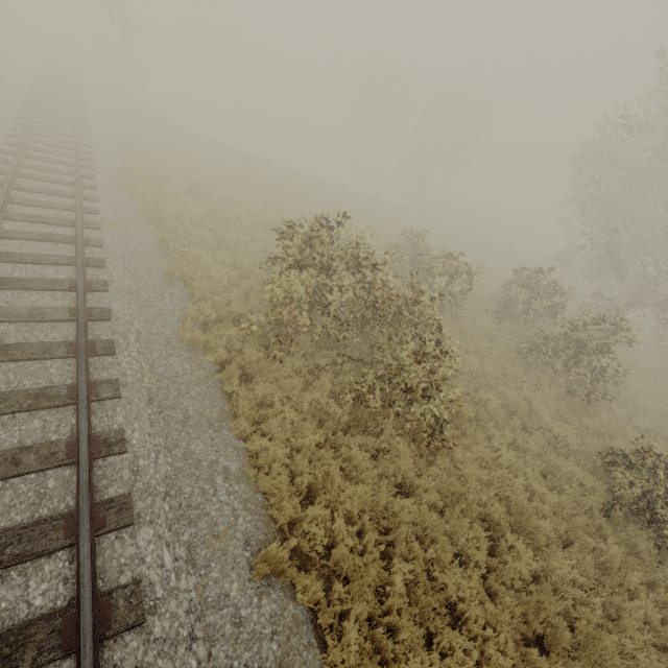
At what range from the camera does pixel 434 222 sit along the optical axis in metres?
28.7

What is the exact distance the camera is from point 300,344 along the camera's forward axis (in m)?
8.41

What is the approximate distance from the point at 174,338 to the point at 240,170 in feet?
58.3

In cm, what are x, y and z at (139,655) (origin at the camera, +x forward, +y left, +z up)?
(325, 189, -313)

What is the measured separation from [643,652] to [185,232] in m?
14.6

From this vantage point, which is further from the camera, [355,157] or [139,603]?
[355,157]

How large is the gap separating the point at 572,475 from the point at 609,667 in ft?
13.1

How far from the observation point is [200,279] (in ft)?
30.2

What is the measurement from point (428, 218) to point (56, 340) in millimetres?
28636

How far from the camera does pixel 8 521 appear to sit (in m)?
3.72

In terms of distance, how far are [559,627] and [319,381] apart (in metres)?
5.70

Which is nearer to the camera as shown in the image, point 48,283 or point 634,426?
point 48,283

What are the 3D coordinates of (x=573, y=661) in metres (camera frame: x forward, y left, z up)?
(5.15, -3.70, -5.05)

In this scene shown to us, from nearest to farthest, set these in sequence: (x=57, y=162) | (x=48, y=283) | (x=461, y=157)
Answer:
(x=48, y=283) → (x=57, y=162) → (x=461, y=157)

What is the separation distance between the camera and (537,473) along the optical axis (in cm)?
793

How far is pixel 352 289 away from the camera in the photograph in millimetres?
7531

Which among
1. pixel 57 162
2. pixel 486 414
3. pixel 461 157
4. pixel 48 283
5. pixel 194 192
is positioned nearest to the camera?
pixel 48 283

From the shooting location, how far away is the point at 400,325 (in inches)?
316

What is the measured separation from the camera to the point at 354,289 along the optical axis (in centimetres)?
755

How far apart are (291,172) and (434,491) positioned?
2425 cm

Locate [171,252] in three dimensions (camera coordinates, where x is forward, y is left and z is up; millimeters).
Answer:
(10344, 5026, 2537)

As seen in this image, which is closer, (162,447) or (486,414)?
(162,447)
